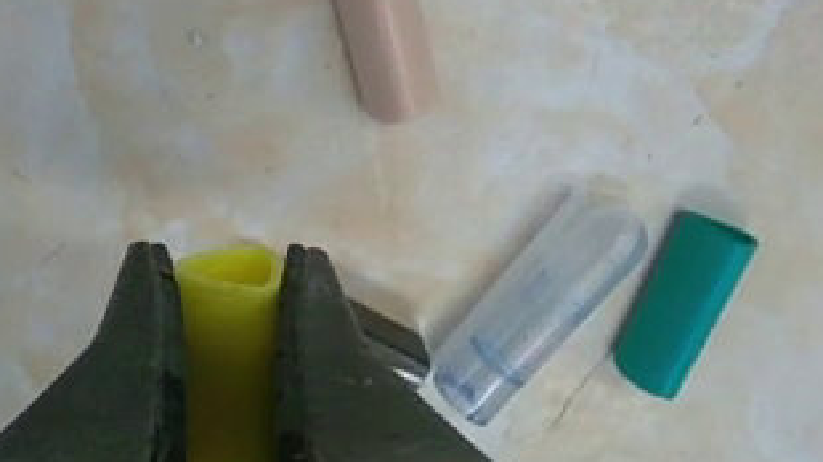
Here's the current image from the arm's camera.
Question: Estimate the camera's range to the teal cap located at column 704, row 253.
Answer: 188 mm

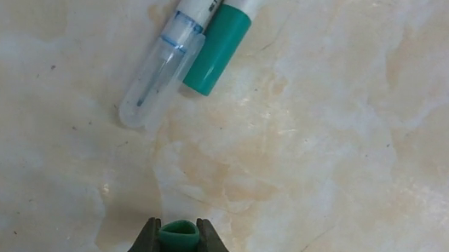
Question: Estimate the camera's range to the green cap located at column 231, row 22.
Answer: 124 mm

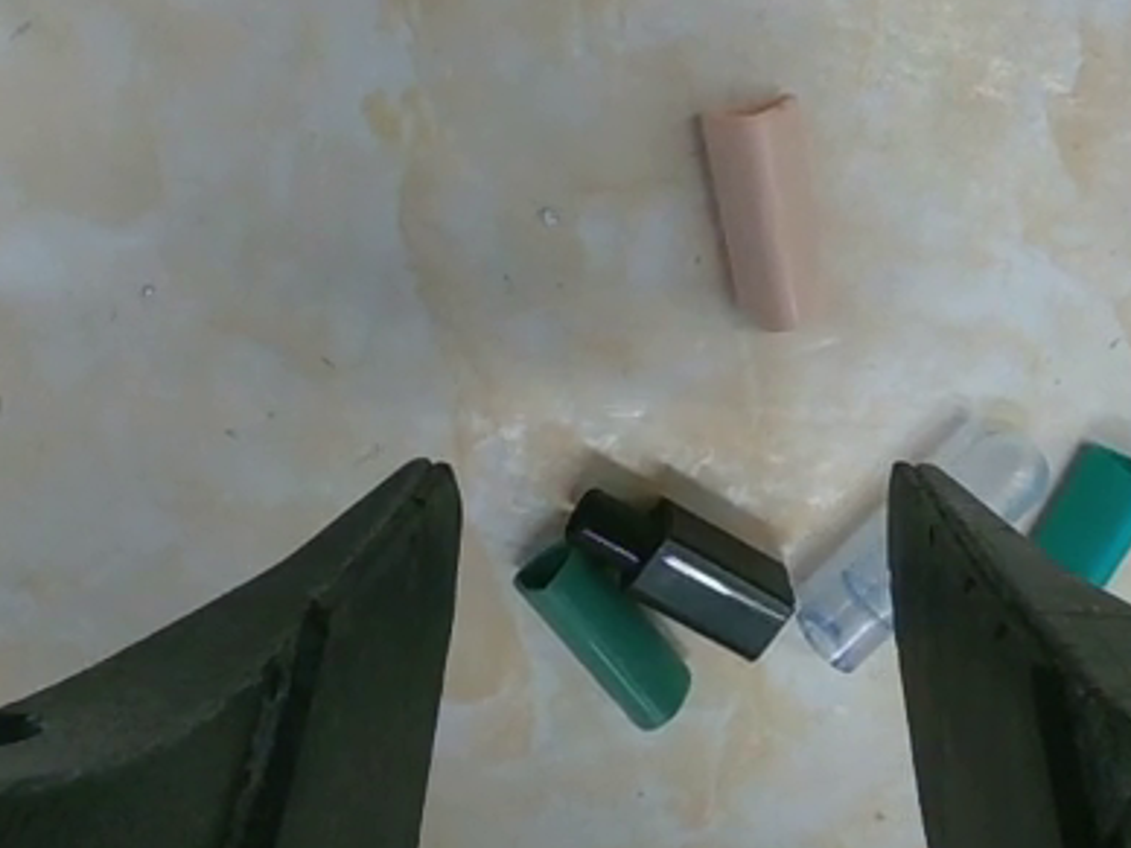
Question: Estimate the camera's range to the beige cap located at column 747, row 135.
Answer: 162 mm

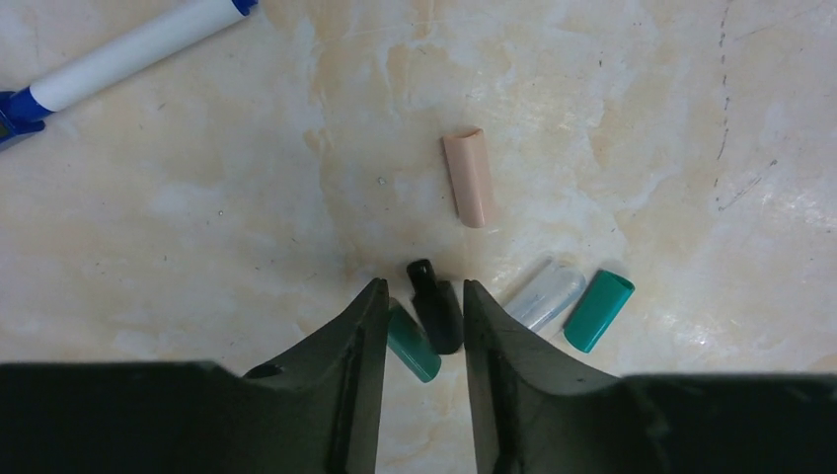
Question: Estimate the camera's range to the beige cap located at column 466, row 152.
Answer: 131 mm

